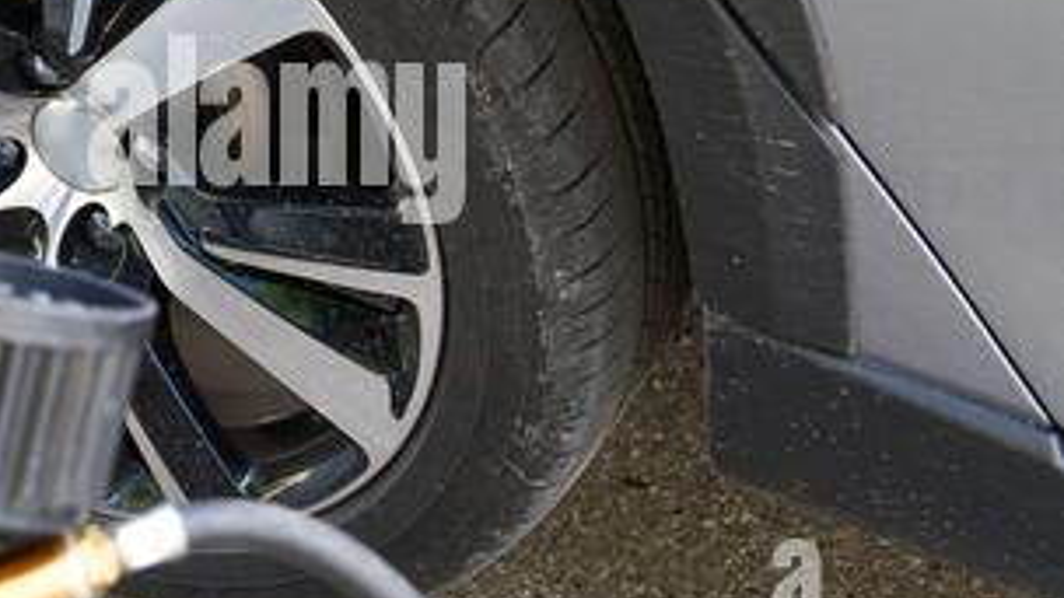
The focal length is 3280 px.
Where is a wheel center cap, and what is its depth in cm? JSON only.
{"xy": [78, 148], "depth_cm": 176.7}
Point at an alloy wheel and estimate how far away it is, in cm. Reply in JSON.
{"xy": [85, 162], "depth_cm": 176.9}
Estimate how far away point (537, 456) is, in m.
1.720
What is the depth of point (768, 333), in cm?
161.2
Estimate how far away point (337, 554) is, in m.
1.278
